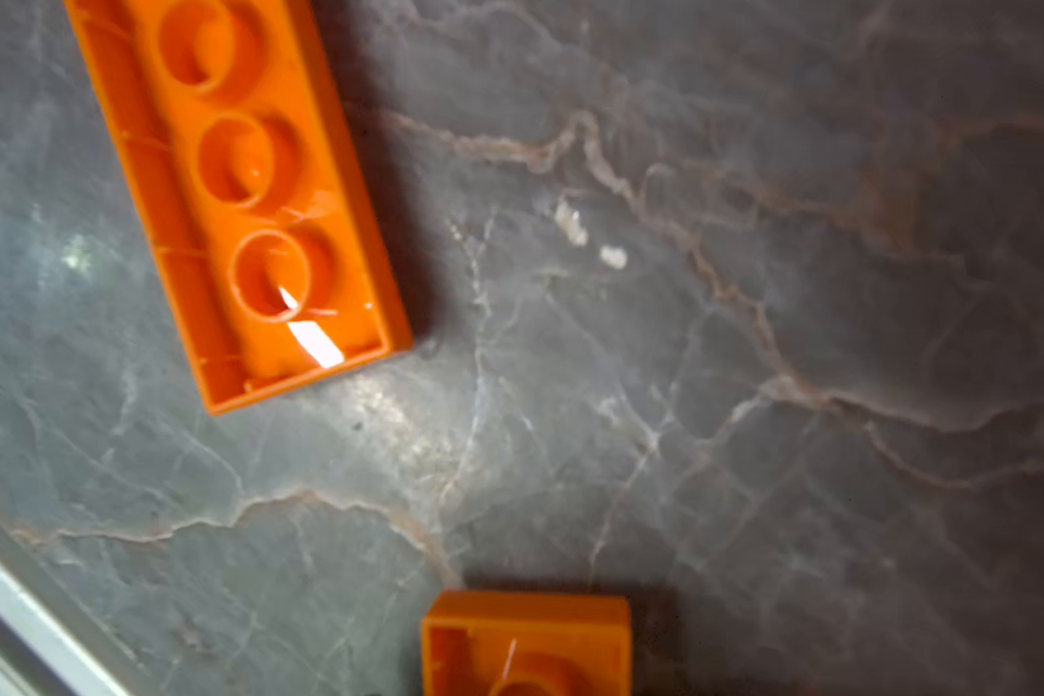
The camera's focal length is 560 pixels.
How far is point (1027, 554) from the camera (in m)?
0.085
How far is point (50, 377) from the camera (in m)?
0.106
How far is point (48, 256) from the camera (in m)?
0.102
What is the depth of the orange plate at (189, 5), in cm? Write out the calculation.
Actual size: about 3.3 cm
Edges: (129, 184), (341, 111)
Apparent size = sqrt((341 - 129)^2 + (184 - 111)^2) = 224 px
Depth = focal length * actual size / apparent size = 560 * 3.3 / 224 = 8.2 cm
